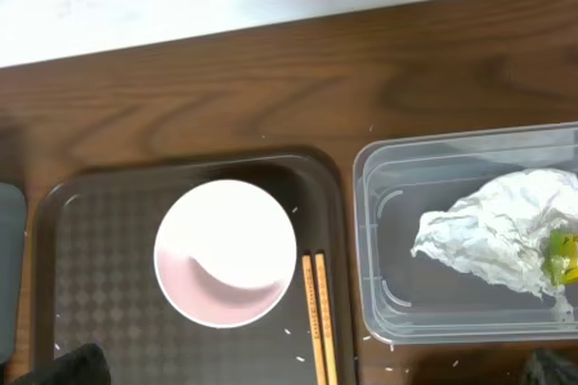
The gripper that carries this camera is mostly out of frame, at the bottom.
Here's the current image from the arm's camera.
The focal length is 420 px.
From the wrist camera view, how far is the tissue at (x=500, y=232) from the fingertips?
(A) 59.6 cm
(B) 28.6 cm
(B)
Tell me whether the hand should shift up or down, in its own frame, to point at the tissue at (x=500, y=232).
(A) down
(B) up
(A)
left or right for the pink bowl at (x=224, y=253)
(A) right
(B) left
(B)
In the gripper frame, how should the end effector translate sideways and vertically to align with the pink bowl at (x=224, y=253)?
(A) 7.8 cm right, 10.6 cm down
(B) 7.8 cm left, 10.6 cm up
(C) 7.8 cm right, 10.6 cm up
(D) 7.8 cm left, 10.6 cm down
(D)
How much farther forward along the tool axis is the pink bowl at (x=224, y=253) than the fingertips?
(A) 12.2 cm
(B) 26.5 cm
(B)
